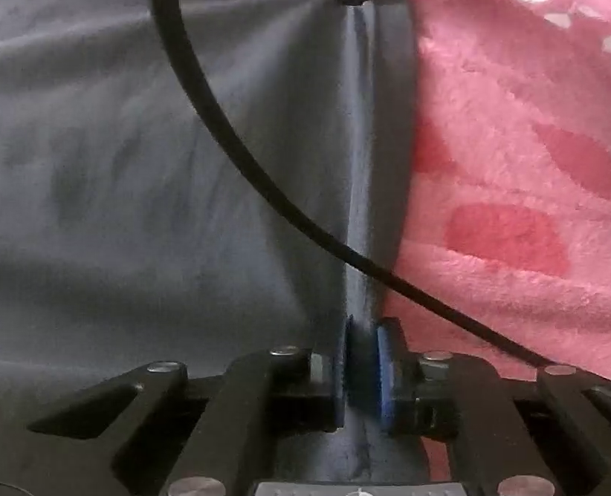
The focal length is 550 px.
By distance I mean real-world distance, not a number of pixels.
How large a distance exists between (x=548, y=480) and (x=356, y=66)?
7.58 inches

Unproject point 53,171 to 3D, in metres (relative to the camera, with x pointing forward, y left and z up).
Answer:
(0.175, 0.087, 0.024)

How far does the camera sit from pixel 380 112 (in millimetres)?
207

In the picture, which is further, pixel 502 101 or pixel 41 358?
pixel 502 101

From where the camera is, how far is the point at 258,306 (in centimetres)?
15.0

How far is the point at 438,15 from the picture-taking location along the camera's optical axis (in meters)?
0.268

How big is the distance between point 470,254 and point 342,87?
8.7 cm

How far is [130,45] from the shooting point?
213 millimetres

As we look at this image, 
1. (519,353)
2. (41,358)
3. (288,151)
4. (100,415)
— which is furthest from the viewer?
(288,151)

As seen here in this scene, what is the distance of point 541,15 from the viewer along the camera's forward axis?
0.283 metres

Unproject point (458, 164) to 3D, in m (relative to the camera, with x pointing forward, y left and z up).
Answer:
(0.205, -0.059, 0.032)

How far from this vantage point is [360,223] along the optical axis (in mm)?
177

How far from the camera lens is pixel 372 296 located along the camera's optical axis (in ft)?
0.504

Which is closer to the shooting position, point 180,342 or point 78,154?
point 180,342

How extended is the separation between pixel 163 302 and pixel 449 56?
0.589 ft

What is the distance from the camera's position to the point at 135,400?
0.085 m

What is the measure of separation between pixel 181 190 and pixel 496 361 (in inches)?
4.42

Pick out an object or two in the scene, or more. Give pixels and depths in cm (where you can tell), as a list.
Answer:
- black cable (169, 21)
- fluffy pink blanket (538, 186): 20.3 cm
